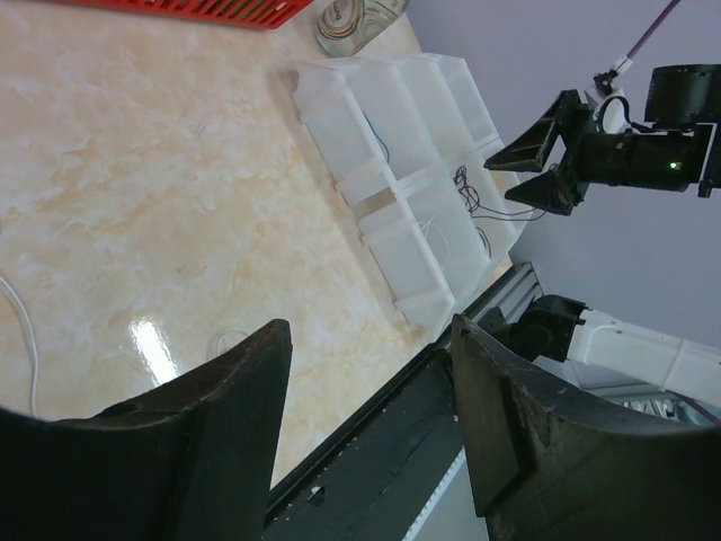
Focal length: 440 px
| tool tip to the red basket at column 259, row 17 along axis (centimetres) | 43 |
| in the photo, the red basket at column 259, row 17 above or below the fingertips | above |
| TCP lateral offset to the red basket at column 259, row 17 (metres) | 0.12 left |
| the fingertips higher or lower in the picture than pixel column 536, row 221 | lower |
